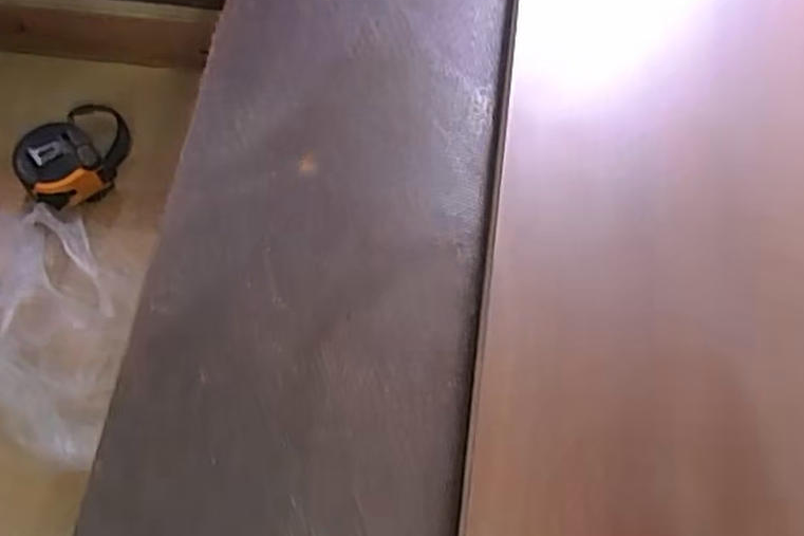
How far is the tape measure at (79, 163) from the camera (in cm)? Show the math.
Endpoints: (21, 185), (130, 128)
Physical size ≈ 9.2 cm
Size in the image = √((130 − 21)² + (185 − 128)²) = 123 px
Focal length ≈ 770 px
Depth = focal length × physical size / size in the image = 770 × 9.2 / 123 = 57.6 cm
